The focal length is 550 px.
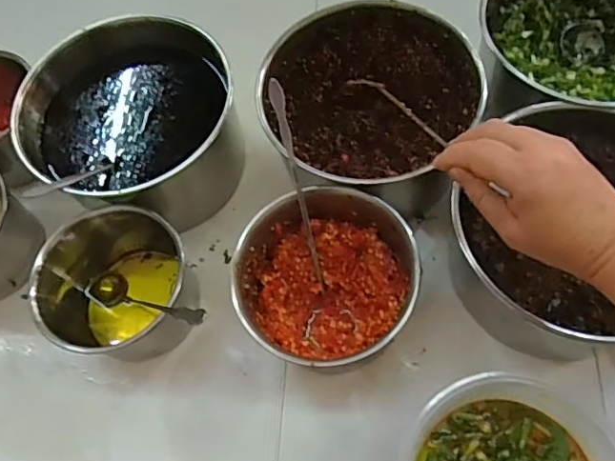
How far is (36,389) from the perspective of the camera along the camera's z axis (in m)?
0.571

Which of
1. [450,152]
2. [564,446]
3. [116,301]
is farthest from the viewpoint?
[116,301]

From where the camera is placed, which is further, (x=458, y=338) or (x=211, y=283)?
(x=211, y=283)

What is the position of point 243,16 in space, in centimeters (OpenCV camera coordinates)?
(-11.2, -37.6, 96.4)

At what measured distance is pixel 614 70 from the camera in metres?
0.569

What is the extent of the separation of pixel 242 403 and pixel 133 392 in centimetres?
10.8

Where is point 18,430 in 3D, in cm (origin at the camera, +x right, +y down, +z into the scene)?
(-28.1, 19.5, 55.6)

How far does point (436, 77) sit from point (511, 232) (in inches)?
10.57

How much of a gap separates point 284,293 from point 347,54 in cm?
27.2

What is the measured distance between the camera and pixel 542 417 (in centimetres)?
44.9

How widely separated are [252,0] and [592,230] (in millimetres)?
790

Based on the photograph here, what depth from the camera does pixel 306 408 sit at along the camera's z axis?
20.85 inches

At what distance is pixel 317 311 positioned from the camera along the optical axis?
0.547 meters

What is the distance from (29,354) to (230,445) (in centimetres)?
23.3

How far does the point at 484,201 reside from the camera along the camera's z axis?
1.204 ft

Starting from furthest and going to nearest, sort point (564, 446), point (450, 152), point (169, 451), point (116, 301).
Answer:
point (116, 301), point (169, 451), point (564, 446), point (450, 152)

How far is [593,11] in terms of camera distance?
0.607 metres

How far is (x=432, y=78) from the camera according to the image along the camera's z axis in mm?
574

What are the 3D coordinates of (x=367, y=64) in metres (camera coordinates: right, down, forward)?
(0.067, -0.186, 0.609)

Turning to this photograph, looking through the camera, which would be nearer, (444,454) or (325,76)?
(444,454)

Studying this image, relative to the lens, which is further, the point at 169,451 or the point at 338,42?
the point at 338,42

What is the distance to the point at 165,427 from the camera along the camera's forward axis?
53.5 centimetres

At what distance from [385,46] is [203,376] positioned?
0.395 m
